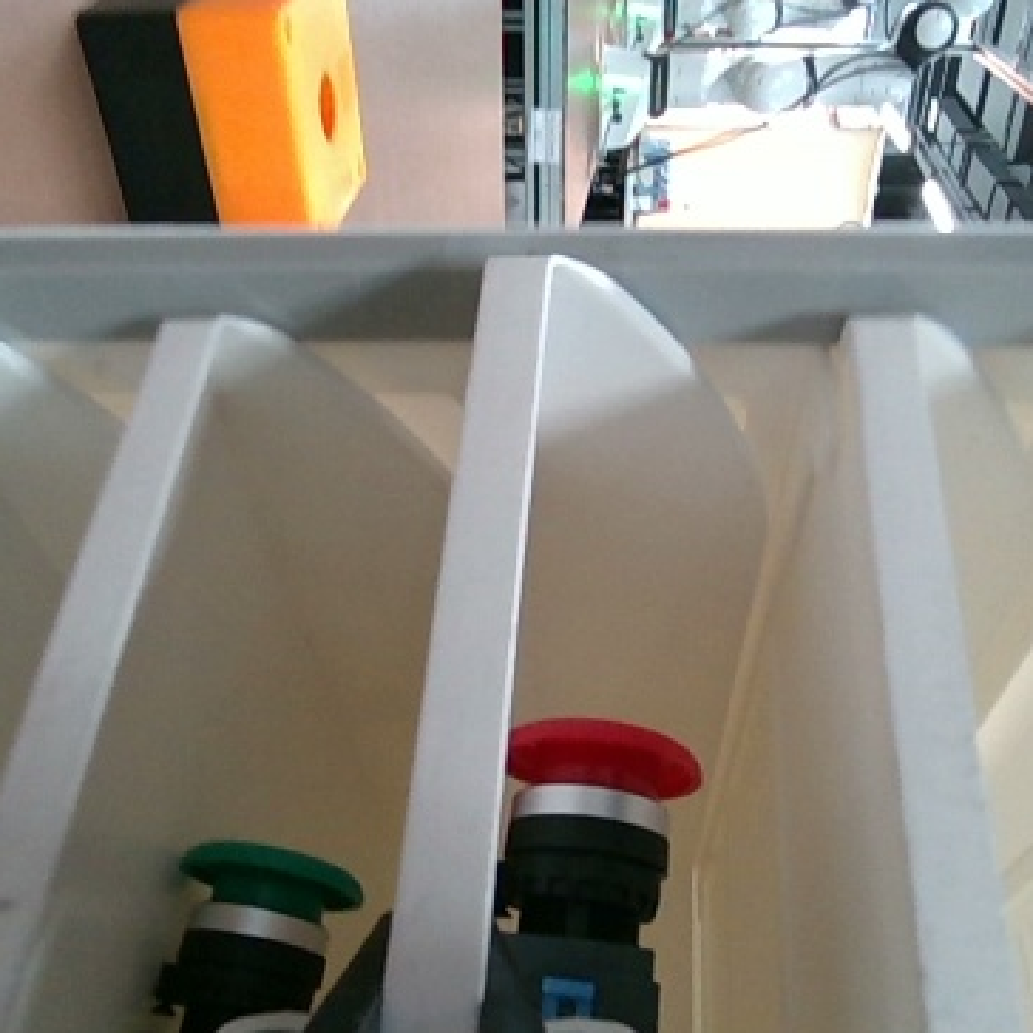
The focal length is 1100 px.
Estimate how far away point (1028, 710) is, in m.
0.276
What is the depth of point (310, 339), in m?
0.228
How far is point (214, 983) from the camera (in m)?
0.210
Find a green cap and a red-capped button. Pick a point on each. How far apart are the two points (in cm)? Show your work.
Green cap: pixel (279, 881), depth ≈ 22.0 cm
Red-capped button: pixel (594, 753), depth ≈ 22.0 cm
Offset across the image ≈ 6.8 cm
Depth offset = 22.0 - 22.0 = 0.0 cm
Straight-line distance = sqrt(offset across the image^2 + depth offset^2) = sqrt(6.8^2 + 0.0^2) = 6.8 cm
